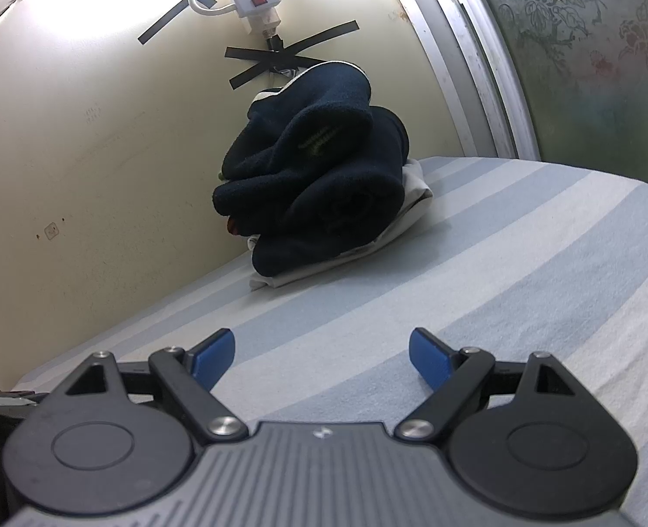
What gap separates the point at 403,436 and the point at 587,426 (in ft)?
0.151

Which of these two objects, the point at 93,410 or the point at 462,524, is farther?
the point at 93,410

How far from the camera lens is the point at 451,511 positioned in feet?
0.125

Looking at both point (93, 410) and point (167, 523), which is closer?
point (167, 523)

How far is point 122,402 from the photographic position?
0.205 feet

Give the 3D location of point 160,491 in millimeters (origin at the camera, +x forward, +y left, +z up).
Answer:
(40, 29, -39)

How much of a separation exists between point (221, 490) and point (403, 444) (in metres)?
0.037

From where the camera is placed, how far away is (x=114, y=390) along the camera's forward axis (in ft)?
0.222

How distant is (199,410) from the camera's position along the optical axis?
67mm

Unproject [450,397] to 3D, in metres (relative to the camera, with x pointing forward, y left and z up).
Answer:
(0.072, -0.032, -0.034)

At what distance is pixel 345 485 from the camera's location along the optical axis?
4.7 cm

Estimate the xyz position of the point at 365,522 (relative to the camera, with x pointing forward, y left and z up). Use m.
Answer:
(0.038, -0.006, -0.040)

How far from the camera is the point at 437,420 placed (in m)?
0.064

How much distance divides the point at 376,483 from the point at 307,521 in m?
0.015

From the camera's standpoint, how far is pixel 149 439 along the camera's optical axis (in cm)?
5.3

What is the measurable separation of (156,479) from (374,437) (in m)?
0.044

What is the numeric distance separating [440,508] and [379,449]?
18 millimetres

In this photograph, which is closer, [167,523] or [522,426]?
[167,523]

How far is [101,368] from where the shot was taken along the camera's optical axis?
8.0cm

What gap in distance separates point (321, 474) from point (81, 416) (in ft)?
0.191

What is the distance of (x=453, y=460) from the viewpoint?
1.96 inches
